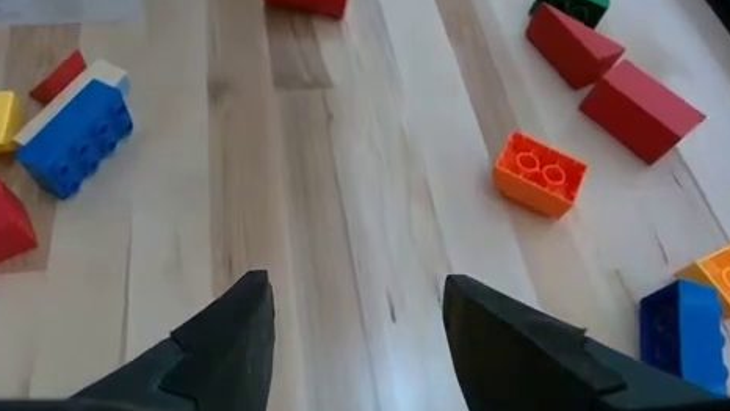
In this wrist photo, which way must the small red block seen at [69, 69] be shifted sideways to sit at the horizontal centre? Right
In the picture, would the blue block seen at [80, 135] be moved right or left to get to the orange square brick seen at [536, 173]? Right
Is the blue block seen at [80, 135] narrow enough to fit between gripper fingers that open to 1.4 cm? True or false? False
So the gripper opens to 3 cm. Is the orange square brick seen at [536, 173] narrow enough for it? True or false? False
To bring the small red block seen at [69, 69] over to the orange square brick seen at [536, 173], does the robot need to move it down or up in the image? Down
